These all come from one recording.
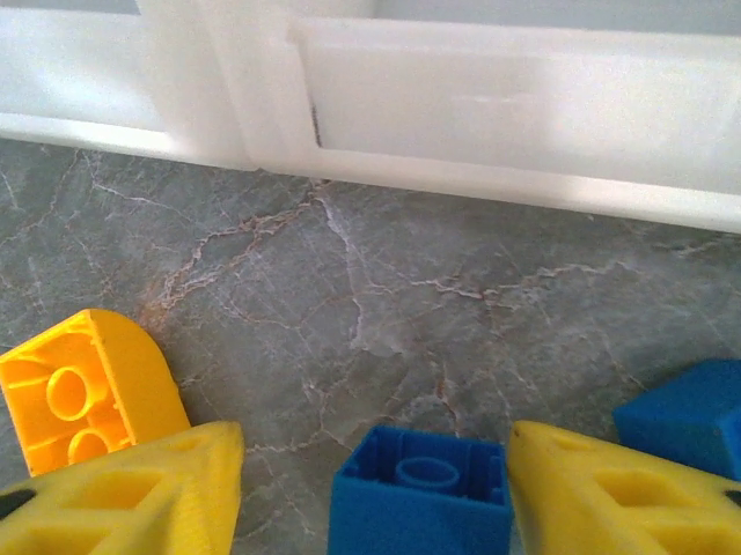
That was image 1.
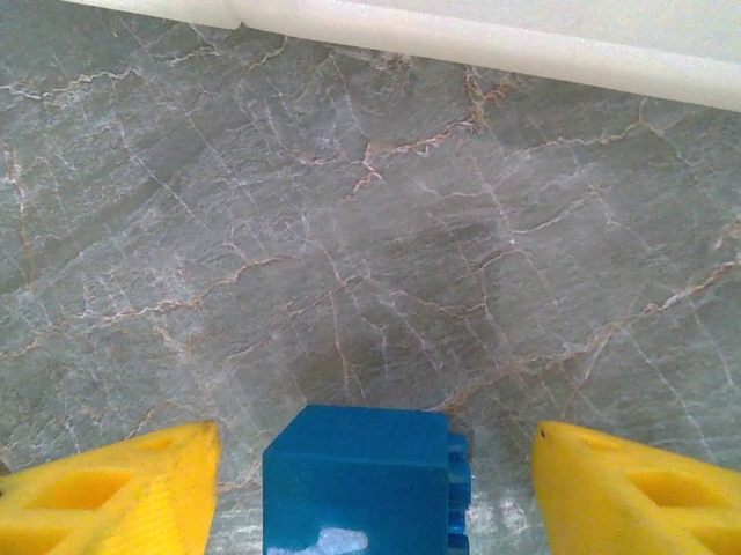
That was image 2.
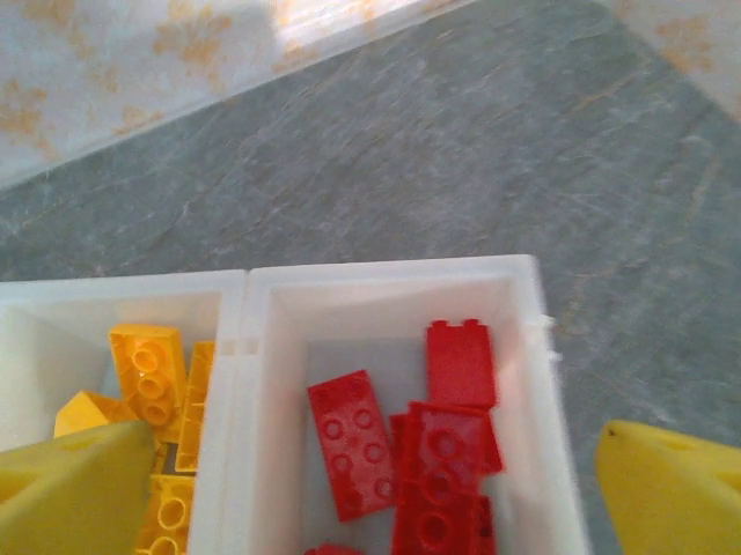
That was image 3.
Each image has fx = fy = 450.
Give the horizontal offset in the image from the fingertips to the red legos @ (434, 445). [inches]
1.0 in to the right
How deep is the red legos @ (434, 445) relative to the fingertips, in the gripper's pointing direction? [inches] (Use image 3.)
2.8 in
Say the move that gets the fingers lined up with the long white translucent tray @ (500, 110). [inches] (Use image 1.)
0.7 in to the right / 2.6 in up
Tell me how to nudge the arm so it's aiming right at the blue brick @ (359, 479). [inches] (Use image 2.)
0.1 in to the left / 0.2 in down
